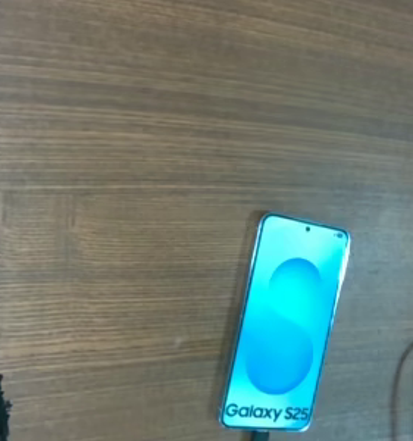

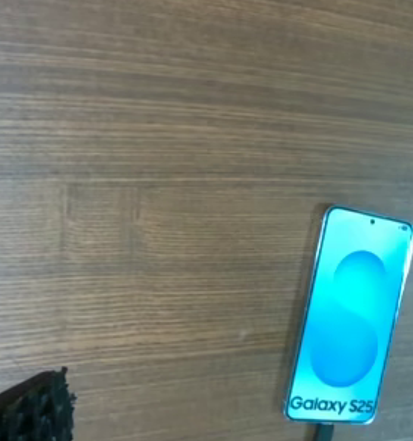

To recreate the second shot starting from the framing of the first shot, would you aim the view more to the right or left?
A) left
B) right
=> A) left
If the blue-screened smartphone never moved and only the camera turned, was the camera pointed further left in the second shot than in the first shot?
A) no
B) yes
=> B) yes
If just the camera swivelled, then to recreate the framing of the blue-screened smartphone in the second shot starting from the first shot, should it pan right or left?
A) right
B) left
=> B) left
